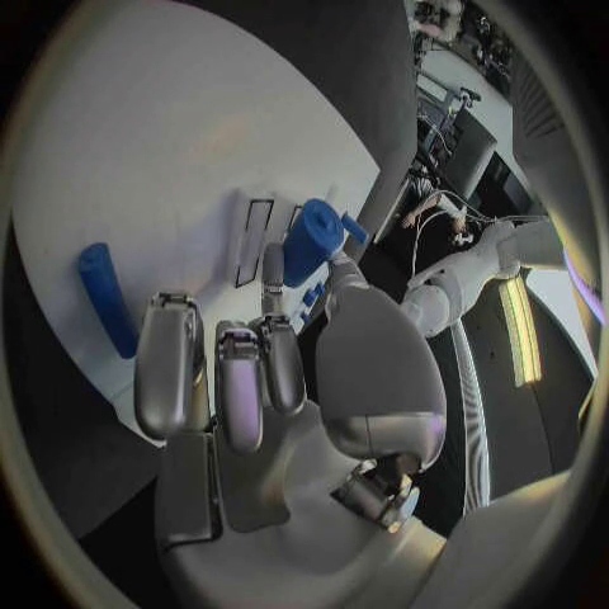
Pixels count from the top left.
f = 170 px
**Determine the distance from the spot at pixel x=230, y=246 to the slotted fixture near x=253, y=236. I need it in mm. Reply in plain English.**
I'd say 19 mm.

**For this image, determine the depth of the slotted fixture near x=253, y=236. I need it in mm. Reply in plain English.**
104 mm.

**What is the true 3D distance from the spot at pixel x=331, y=124 to the spot at pixel x=267, y=150 in mm? Reply in plain English.**
Looks like 67 mm.

**How far from the camera would you say the spot at pixel x=353, y=119 is in mm? Reply in plain English.**
124 mm from the camera.

